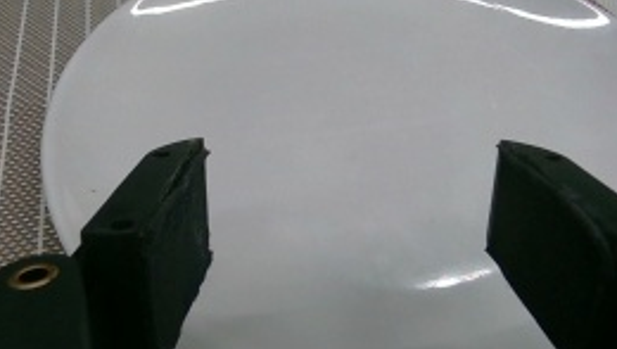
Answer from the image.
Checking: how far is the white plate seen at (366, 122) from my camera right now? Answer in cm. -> 16.9cm
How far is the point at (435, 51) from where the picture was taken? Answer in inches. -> 7.7in
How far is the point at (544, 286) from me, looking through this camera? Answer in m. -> 0.082m
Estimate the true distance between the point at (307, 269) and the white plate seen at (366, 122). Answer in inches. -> 2.3in
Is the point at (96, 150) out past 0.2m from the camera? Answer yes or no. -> no
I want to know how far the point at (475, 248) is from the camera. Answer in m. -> 0.139m
